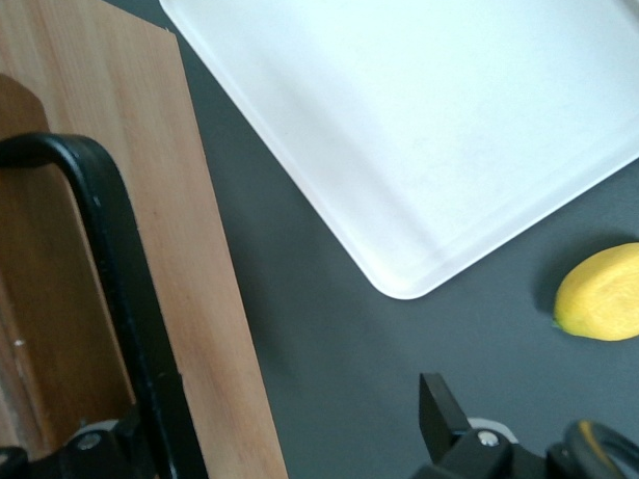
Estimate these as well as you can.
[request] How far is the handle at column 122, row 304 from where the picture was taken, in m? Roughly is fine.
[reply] About 0.11 metres.
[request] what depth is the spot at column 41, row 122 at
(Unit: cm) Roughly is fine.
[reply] About 13 centimetres.
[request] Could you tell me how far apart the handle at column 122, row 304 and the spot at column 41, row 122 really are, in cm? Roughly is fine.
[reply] About 7 centimetres.
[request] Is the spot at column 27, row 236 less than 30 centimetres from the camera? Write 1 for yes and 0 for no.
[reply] 1
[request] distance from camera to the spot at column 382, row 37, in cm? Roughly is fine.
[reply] About 32 centimetres.
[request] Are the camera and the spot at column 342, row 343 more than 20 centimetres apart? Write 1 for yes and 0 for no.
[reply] 1
